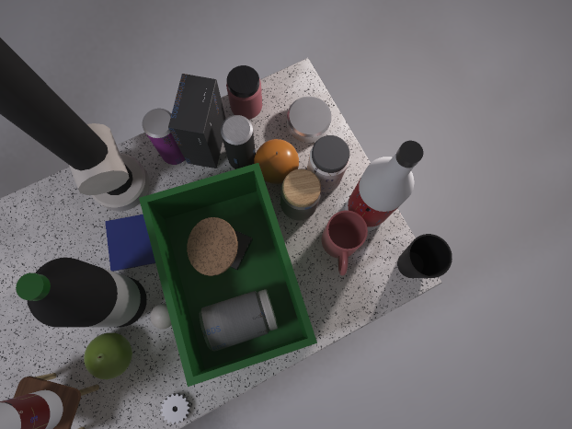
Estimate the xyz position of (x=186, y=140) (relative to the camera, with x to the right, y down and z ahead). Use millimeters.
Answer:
(-165, -122, 751)

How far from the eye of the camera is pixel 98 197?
81.2 cm

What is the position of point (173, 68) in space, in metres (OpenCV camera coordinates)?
(-0.392, -0.508, 1.584)

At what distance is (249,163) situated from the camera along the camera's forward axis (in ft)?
2.759

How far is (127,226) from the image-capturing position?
0.829 meters

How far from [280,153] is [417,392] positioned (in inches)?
36.73

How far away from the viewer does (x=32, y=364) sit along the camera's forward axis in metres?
0.775

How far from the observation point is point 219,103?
787 mm

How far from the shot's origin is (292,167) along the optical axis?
808 mm

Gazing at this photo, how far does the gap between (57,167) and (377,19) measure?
1224mm

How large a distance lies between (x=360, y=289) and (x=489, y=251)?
820mm

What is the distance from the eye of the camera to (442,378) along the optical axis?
53.46 inches

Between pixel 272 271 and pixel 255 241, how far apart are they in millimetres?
63

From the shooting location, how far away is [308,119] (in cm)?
85.9

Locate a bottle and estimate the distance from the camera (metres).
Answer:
(385, 185), 0.635 metres

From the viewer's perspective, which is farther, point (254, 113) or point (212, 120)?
point (254, 113)

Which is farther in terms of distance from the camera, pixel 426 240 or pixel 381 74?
pixel 381 74

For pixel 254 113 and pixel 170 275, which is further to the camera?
pixel 254 113

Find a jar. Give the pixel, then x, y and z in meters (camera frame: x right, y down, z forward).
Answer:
(237, 319), at (-0.077, 0.168, 0.725)
